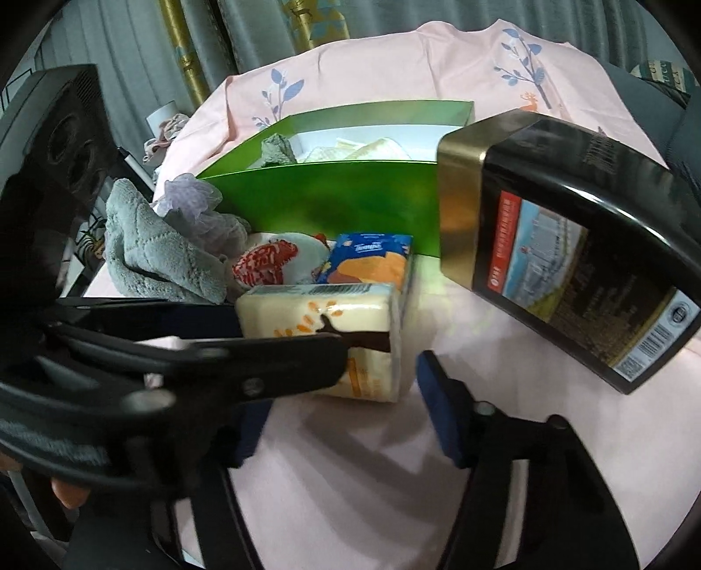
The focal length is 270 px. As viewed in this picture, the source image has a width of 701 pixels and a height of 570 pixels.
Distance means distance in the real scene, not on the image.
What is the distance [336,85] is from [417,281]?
529mm

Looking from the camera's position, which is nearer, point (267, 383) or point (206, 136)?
point (267, 383)

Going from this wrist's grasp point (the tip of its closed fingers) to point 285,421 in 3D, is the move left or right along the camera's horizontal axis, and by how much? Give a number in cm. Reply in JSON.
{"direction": "left", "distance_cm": 3.6}

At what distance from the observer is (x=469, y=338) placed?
0.133 metres

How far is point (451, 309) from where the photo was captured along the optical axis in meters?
0.148

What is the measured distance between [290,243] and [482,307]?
124mm

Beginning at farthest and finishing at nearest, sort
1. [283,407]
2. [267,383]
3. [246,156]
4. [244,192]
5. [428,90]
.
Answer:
1. [428,90]
2. [246,156]
3. [244,192]
4. [283,407]
5. [267,383]

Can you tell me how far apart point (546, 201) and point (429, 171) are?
0.228 feet

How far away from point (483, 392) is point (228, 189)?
0.253 metres

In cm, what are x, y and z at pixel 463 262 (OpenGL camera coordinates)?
(6.1, 1.3, -13.9)

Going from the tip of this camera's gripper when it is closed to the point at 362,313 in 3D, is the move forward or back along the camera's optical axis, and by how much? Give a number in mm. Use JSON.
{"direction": "back", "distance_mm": 31}

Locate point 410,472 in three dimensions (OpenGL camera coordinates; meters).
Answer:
(0.025, -0.081, -0.095)

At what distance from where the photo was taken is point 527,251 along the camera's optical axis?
0.097 m

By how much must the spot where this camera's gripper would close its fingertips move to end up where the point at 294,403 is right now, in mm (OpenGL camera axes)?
(-31, -24, 0)

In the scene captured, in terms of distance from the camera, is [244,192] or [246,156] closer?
[244,192]

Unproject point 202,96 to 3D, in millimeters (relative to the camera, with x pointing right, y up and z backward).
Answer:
(-671, 853, -841)

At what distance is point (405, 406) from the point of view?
0.382 ft

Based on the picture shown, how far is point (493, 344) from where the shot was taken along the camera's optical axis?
0.415 ft

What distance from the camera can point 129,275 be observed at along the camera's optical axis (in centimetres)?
14.2

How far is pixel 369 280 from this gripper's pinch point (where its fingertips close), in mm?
43

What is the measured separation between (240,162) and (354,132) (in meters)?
0.158

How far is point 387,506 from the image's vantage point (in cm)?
8.6

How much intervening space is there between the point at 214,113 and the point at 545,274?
0.791 metres

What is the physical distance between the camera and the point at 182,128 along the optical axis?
0.581 metres

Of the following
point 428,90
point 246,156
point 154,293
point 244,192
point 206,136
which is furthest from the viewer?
point 206,136

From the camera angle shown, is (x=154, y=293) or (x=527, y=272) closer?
(x=527, y=272)

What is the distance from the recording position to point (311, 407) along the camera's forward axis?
12.6 centimetres
